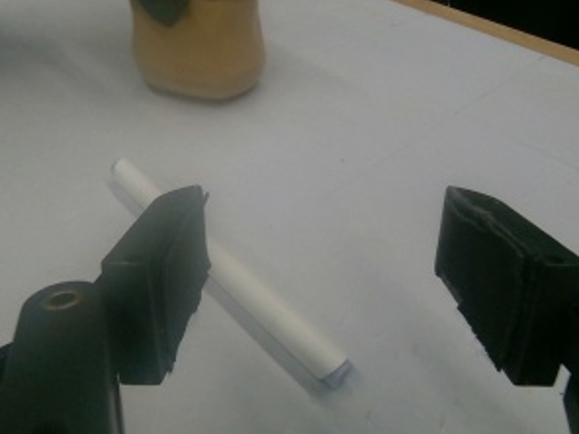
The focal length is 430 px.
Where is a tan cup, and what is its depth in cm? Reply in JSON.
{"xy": [198, 57], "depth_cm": 24.7}
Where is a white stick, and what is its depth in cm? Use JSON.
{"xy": [302, 339], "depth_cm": 14.2}
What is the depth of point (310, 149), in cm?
24.3
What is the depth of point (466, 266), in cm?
8.9
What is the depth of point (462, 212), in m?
0.090
